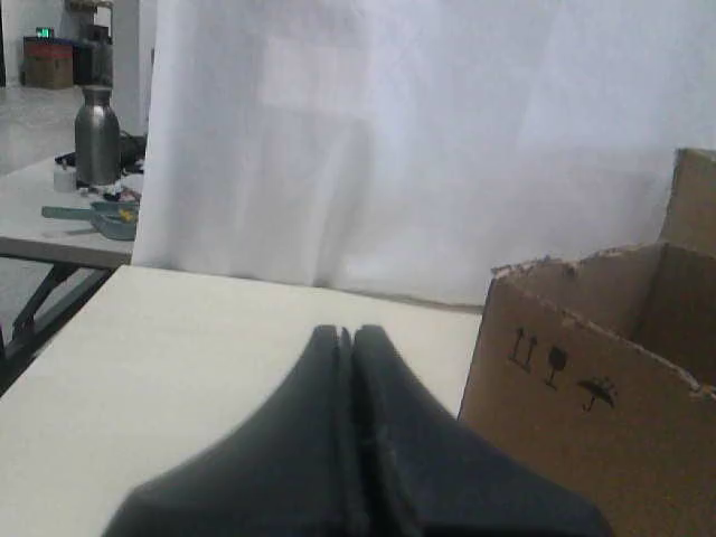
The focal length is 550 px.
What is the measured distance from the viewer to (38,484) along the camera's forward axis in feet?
1.196

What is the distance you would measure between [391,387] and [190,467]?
0.112 feet

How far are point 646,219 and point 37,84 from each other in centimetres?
738.3

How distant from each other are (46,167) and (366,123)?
72.5 cm

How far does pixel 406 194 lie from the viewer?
0.663 m

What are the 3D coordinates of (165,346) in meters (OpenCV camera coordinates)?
(-0.185, 0.099, 0.536)

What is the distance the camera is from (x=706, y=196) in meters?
0.527

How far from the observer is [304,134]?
24.83 inches

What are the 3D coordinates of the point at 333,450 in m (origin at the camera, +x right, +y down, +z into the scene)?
(-0.003, 0.026, 0.070)

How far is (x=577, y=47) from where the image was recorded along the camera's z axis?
2.010ft

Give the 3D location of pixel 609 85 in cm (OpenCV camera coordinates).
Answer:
(28.5, -17.8, 62.6)

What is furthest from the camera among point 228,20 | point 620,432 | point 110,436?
point 228,20

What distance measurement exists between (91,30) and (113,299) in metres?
7.885

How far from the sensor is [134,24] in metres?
3.048

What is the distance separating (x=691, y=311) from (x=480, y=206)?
0.283m

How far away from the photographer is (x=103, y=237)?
77.2cm

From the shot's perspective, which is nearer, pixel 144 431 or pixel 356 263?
pixel 144 431

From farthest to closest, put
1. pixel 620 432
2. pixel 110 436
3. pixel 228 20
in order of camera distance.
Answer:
pixel 228 20, pixel 110 436, pixel 620 432

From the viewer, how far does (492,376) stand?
30.4 centimetres

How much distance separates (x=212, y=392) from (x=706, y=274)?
1.331 ft

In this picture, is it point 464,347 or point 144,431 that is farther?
point 464,347

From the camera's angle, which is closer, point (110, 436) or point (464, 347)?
point (110, 436)

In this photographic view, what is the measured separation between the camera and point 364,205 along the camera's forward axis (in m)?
0.673
